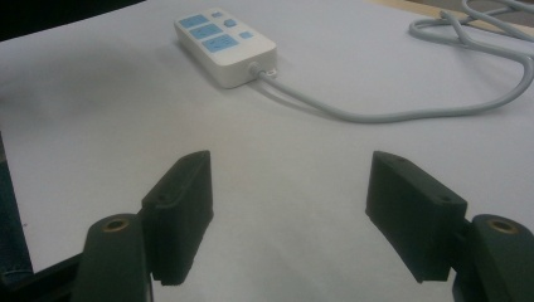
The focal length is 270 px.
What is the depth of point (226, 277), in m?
0.163
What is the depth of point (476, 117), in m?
0.235
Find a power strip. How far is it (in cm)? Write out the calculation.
Location: (223, 42)
Edges: (205, 67), (247, 25)
Apparent span = sqrt((247 - 205)^2 + (67 - 25)^2) = 59 px
Physical span: about 6.8 cm
Distance = focal length * physical span / apparent span = 270 * 6.8 / 59 = 31.1 cm
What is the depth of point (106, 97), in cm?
29.3
